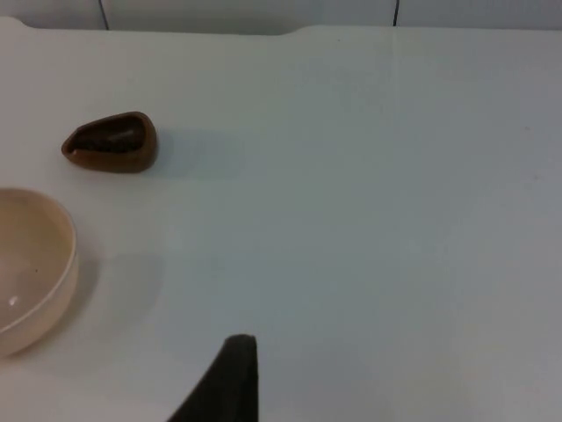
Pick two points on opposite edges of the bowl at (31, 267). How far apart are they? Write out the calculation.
Real size ≈ 11.6 cm
Opposite edges: (39, 192), (39, 339)
Apparent size = 339 − 192 = 147 px
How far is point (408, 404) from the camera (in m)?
0.38
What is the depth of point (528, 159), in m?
0.55
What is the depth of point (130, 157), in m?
0.53
